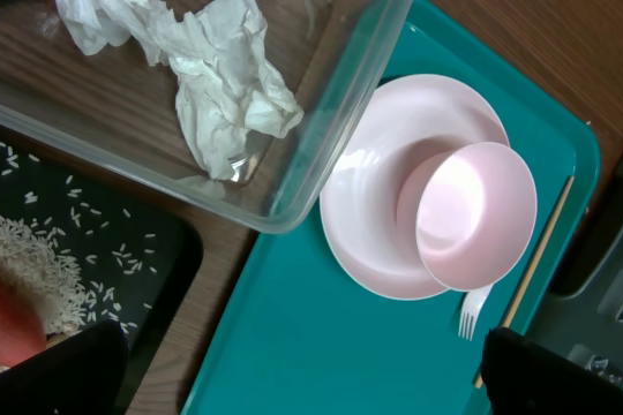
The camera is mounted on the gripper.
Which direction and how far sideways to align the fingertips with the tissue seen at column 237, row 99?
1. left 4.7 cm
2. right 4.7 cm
1.

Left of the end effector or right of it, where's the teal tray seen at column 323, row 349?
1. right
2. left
1.

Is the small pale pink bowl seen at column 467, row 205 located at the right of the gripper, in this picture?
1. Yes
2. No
1.

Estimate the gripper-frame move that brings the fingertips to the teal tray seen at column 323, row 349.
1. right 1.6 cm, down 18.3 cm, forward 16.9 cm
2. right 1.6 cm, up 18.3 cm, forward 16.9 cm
1.

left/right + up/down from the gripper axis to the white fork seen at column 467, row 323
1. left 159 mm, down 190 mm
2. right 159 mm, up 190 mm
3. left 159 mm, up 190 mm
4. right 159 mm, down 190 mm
4.

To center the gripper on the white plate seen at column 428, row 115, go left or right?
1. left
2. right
2.

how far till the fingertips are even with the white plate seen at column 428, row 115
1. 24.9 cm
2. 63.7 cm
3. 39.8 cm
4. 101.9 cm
1.

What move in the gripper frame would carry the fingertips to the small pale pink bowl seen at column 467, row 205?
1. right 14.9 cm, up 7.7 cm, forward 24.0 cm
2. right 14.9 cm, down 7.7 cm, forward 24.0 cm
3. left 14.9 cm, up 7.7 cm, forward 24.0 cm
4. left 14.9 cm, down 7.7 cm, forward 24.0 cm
2.

